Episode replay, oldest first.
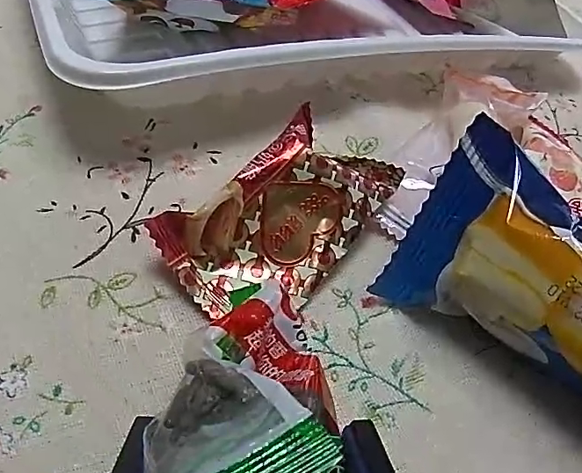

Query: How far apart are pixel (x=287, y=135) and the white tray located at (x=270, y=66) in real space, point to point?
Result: about 32 millimeters
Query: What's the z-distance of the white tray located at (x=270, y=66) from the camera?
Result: about 174 millimeters
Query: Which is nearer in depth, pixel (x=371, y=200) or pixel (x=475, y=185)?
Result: pixel (x=475, y=185)
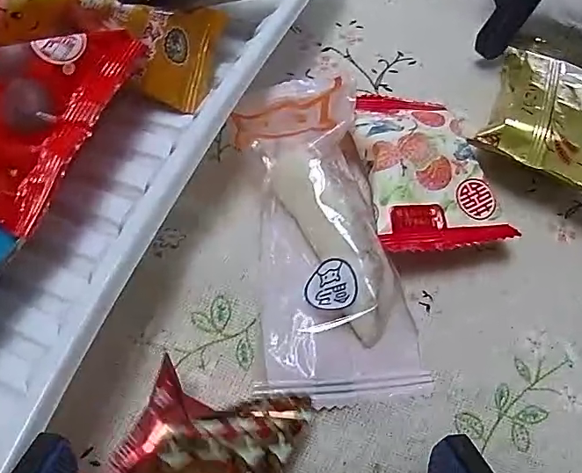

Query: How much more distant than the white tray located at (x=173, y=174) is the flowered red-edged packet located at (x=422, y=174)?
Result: about 23 millimeters
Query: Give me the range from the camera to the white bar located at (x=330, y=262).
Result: about 150 millimeters
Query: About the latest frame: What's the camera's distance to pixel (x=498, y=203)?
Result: about 162 millimeters
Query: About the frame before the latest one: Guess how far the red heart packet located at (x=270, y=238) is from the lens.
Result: about 150 millimeters
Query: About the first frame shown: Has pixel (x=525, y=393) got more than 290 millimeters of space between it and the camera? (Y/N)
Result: N
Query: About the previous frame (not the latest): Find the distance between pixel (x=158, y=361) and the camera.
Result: about 134 millimeters
